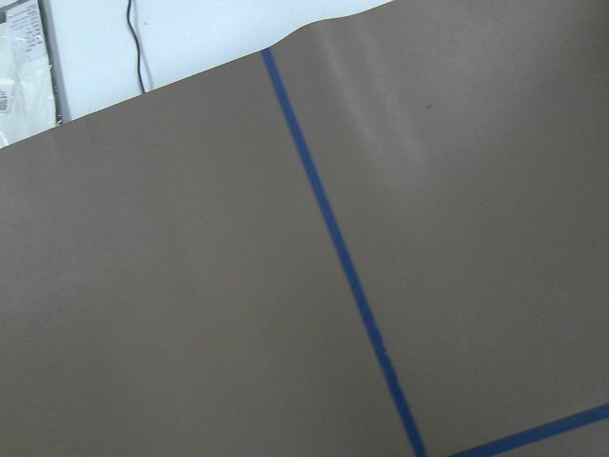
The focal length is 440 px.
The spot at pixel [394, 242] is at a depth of 15.0 in.
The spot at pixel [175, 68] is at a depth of 21.2 in.
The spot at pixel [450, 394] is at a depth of 13.8 in.
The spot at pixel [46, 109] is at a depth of 21.6 in.
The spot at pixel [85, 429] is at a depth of 15.1 in.
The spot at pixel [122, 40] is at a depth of 22.0 in.
